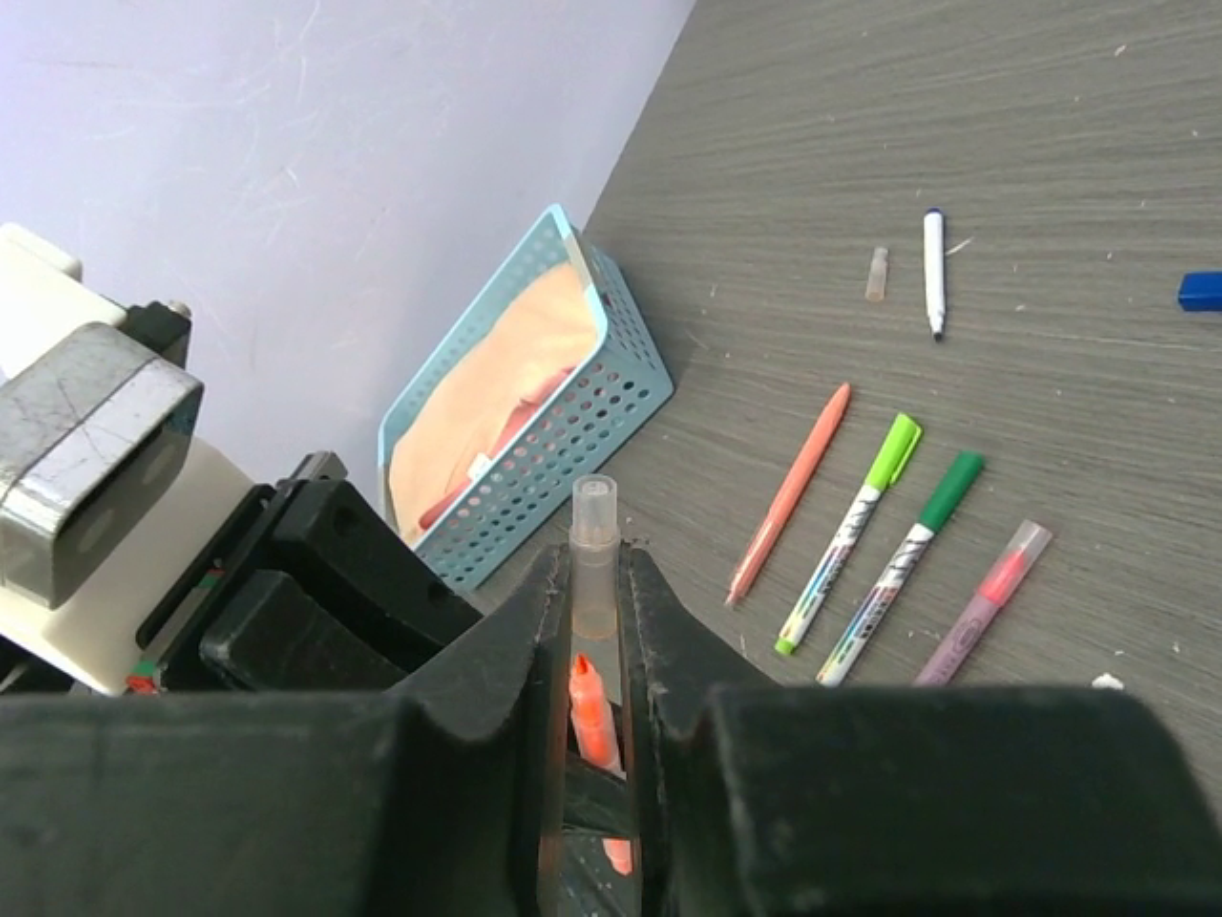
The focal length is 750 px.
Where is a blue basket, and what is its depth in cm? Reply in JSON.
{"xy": [613, 392], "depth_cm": 53.4}
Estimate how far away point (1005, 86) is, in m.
0.428
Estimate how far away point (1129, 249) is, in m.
0.342
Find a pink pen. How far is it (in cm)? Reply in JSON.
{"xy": [1020, 554], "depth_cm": 32.0}
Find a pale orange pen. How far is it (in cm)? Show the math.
Pixel: (799, 476)
Endpoints: (729, 605), (848, 385)
Apparent size = √((848 - 729)² + (605 - 385)²) = 250 px
True size ≈ 14.4 cm
Distance from the camera = focal length · true size / apparent size = 750 · 14.4 / 250 = 43.2 cm
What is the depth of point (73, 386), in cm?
13.1
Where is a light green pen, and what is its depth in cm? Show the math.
Pixel: (902, 440)
Endpoints: (786, 653), (912, 420)
Apparent size = √((912 - 786)² + (653 - 420)²) = 265 px
True size ≈ 13.8 cm
Distance from the camera = focal length · true size / apparent size = 750 · 13.8 / 265 = 39.1 cm
